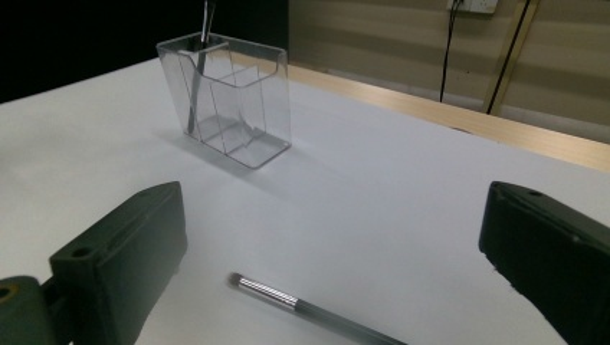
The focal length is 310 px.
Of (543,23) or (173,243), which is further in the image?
(543,23)

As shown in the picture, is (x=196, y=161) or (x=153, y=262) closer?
(x=153, y=262)

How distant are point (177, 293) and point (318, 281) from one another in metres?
0.093

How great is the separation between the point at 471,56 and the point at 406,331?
1371 mm

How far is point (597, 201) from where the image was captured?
25.4 cm

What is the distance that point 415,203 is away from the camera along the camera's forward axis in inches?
10.30

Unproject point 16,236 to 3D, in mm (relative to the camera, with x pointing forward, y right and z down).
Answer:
(247, -229, 52)

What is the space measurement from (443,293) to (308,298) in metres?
0.085

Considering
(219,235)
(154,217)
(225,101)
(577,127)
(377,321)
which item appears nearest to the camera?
(154,217)

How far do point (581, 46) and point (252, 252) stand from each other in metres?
1.389

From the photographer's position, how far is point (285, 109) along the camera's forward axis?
30.6 cm

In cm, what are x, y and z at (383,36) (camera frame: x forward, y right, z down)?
(141.5, 35.8, -61.5)

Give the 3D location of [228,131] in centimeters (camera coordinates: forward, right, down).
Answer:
(29.6, -7.2, -3.8)

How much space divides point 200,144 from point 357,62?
136.6cm

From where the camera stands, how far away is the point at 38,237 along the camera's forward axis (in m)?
0.246

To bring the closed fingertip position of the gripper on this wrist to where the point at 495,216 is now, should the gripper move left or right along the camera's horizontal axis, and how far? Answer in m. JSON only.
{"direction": "right", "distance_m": 0.043}

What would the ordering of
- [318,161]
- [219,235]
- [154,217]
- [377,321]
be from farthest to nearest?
[318,161], [219,235], [377,321], [154,217]

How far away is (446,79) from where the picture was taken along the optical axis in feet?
4.483

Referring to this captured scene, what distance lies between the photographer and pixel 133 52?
2.818 ft

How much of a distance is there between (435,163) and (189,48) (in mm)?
279

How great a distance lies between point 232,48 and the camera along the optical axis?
12.56 inches

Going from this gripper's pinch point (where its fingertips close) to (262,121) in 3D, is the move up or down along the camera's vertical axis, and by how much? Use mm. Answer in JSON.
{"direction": "up", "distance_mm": 53}

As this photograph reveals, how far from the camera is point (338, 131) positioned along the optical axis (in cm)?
35.5

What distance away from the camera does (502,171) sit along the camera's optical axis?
0.951ft

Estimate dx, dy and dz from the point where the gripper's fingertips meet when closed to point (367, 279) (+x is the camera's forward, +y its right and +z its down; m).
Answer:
(0.094, 0.033, 0.065)

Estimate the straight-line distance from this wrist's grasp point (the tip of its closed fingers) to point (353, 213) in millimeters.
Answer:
149

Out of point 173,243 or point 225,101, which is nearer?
point 173,243
